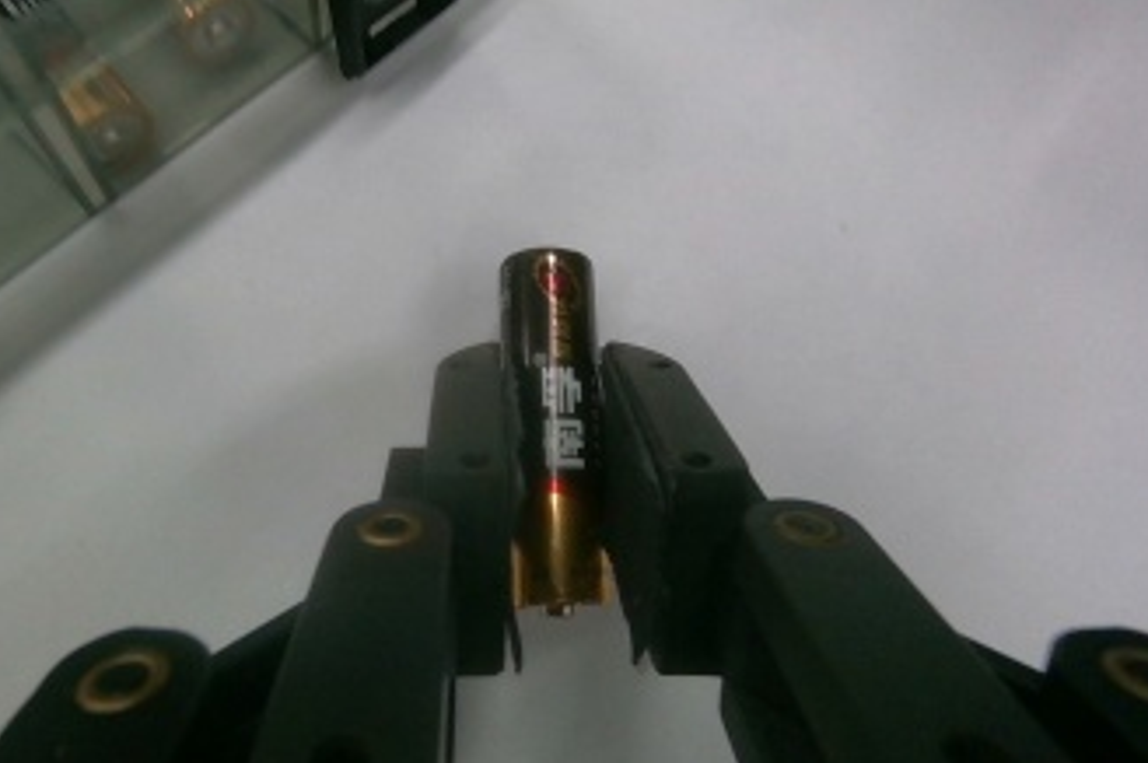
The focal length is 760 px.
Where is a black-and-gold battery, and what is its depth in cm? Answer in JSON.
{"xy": [547, 330], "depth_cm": 9.1}
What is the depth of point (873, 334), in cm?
13.9
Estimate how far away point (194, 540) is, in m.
0.11
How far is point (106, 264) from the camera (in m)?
0.12
